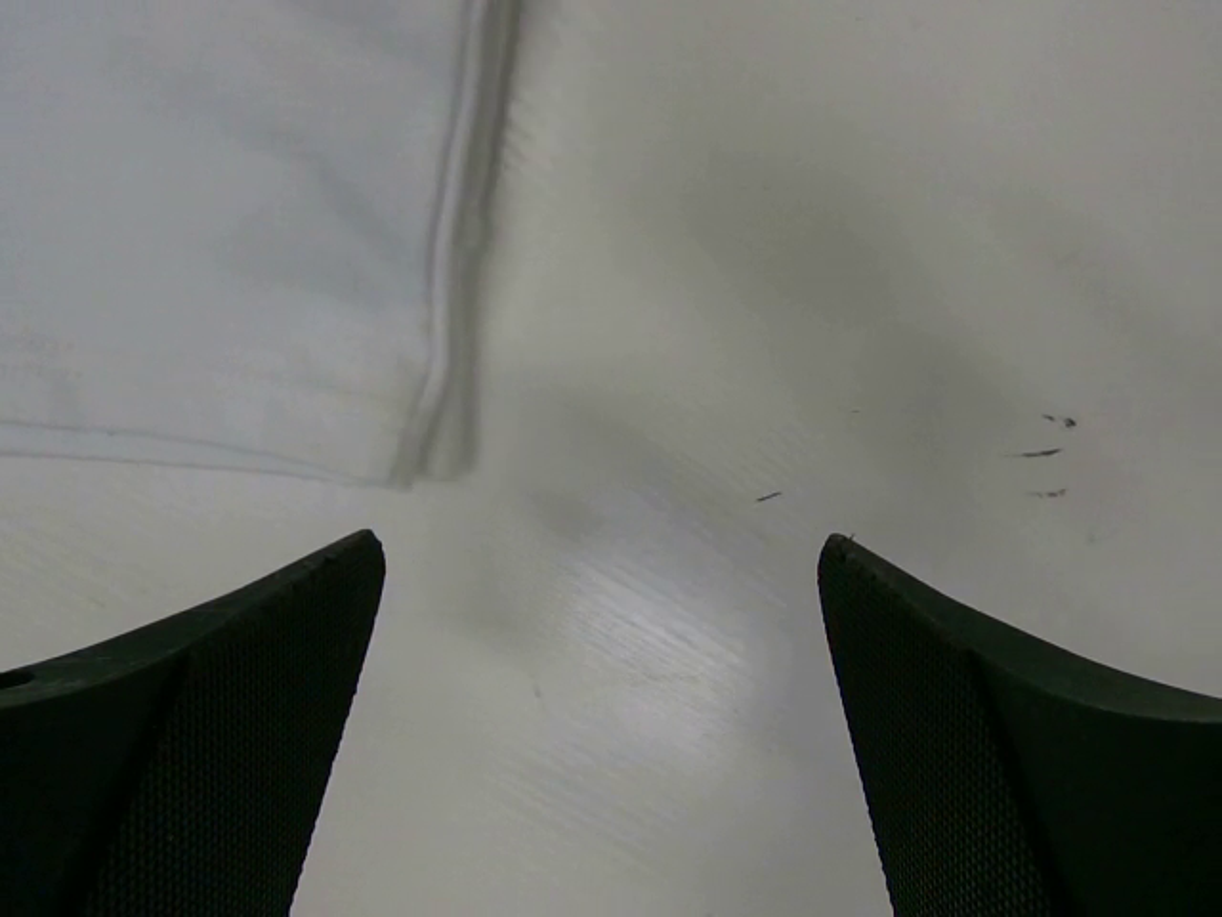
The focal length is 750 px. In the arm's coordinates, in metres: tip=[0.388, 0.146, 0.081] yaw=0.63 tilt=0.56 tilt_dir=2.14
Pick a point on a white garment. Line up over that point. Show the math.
White garment: pixel (243, 182)
Going straight down, the gripper lands at: (599, 447)
Gap right in the image ≈ -0.088 m
Gap up in the image ≈ 0.071 m
Image right, in the arm's axes = (cos(yaw), sin(yaw)) = (cos(0.63), sin(0.63)) = (0.808, 0.589)
Image up, in the arm's axes = (-sin(yaw), cos(yaw)) = (-0.589, 0.808)
Move = gap right × image right + gap up × image up = -0.088 × (0.808, 0.589) + 0.071 × (-0.589, 0.808) = (-0.113, 0.006) m
New position = tip + move = (0.388, 0.146) + (-0.113, 0.006) = (0.275, 0.152) m
Distance to move = √((-0.113)² + 0.006²) = 0.113 m
Lined up to begin with (within 0.02 m)? 0.113 ≥ 0.02, so no
